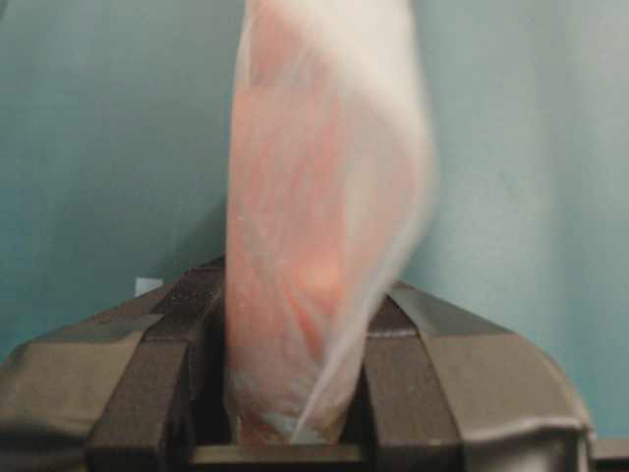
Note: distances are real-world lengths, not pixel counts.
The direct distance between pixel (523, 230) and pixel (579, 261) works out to 0.8 in.
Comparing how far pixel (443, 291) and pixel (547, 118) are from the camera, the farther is pixel (547, 118).
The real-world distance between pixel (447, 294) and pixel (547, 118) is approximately 3.2 in.
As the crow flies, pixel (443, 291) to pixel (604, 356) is 2.0 in.
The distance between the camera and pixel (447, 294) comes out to 7.6 in.
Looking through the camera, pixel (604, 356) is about 7.3 in away.
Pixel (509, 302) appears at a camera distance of 7.7 in.
